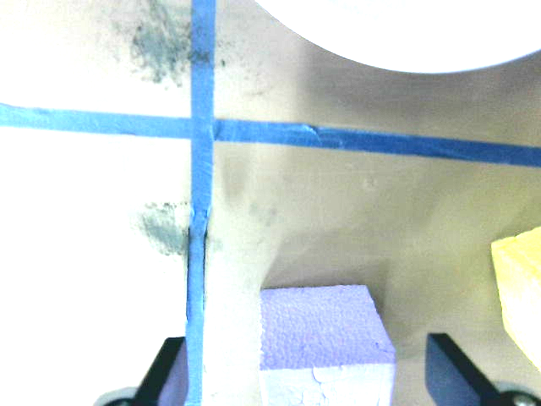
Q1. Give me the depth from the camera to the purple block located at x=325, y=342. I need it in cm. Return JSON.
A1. {"result_cm": 17.3}

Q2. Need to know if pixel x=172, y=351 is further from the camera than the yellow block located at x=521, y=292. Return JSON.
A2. {"result": false}

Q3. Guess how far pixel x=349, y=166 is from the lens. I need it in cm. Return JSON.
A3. {"result_cm": 19.0}

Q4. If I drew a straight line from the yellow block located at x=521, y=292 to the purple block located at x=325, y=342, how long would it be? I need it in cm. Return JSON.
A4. {"result_cm": 10.0}

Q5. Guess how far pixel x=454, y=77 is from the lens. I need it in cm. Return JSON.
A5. {"result_cm": 17.5}

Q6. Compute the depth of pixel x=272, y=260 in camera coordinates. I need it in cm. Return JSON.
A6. {"result_cm": 20.9}

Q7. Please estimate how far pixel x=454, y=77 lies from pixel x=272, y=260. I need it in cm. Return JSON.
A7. {"result_cm": 12.4}

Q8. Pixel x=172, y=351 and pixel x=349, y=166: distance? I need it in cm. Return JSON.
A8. {"result_cm": 11.4}

